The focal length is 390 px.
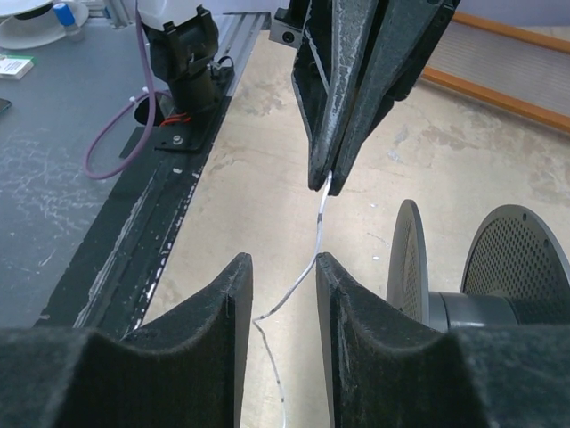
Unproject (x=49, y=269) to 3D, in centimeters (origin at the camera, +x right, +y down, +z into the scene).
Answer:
(-27.0, 6.4, 44.1)

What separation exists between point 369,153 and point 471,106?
6.74 inches

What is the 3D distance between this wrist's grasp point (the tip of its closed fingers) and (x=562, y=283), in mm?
129

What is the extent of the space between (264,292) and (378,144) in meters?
0.254

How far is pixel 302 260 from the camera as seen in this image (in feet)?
1.378

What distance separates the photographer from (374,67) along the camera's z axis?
0.464 feet

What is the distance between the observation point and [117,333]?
1.273ft

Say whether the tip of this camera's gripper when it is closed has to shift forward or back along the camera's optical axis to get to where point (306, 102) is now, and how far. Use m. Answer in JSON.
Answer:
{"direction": "forward", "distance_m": 0.029}

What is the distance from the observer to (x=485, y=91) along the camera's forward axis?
52.1cm

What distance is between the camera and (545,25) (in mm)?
646

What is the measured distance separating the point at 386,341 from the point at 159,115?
0.581m

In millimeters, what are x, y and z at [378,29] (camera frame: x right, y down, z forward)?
(35, -69, 145)

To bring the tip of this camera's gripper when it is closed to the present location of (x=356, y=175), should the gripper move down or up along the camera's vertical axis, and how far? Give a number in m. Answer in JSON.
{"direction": "up", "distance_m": 0.066}

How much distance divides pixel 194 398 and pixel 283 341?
0.323 meters

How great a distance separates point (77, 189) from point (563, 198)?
0.599 metres

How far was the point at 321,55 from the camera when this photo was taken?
0.166 m

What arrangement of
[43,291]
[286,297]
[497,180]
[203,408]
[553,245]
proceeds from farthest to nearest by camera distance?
1. [497,180]
2. [43,291]
3. [286,297]
4. [553,245]
5. [203,408]

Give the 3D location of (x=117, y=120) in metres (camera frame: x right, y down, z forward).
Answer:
(-0.259, -0.144, 0.599)

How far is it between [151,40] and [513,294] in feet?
1.553

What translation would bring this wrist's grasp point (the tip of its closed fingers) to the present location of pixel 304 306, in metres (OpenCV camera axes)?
(0.020, 0.075, 0.238)

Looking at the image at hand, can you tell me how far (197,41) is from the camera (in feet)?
1.604

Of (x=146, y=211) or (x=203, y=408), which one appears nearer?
(x=203, y=408)

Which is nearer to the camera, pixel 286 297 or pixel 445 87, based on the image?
pixel 286 297

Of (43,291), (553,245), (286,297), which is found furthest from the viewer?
(43,291)

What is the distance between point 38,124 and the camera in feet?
2.029

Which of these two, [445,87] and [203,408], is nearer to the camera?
[203,408]

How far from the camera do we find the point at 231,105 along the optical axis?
602mm
